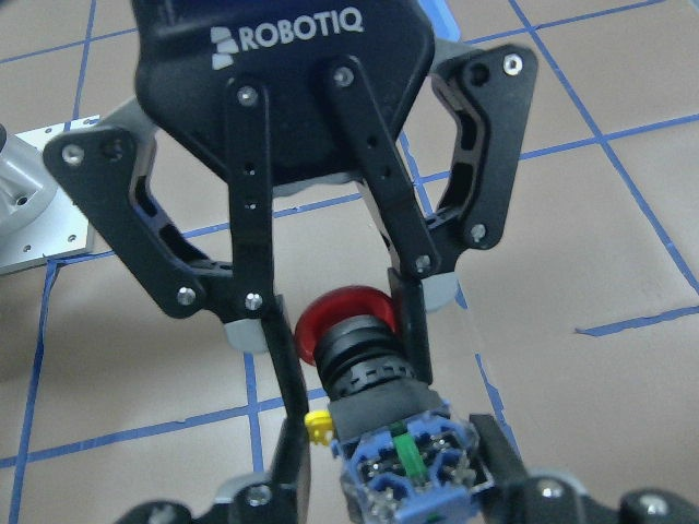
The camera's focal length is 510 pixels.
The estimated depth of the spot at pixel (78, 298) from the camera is 614 mm.
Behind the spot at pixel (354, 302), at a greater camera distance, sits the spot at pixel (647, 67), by 525 mm.
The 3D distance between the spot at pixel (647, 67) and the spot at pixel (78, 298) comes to 806 mm.
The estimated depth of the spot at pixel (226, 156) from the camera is 139 mm.
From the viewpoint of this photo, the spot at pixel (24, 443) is 528 mm away.
